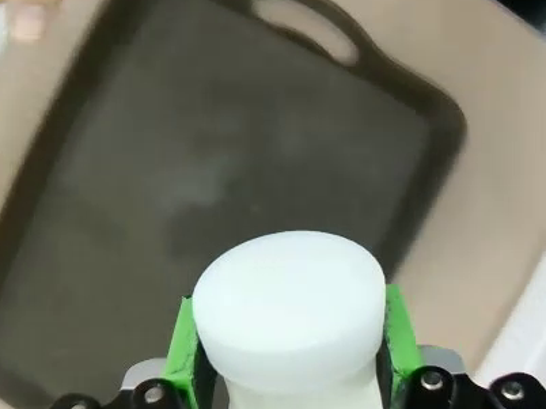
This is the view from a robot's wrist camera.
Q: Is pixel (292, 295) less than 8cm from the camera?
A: No
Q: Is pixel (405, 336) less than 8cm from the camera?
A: No
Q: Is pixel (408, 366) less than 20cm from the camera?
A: Yes
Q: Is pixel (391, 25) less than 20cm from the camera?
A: No
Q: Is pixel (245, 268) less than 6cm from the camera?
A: No
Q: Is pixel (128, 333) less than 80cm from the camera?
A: Yes
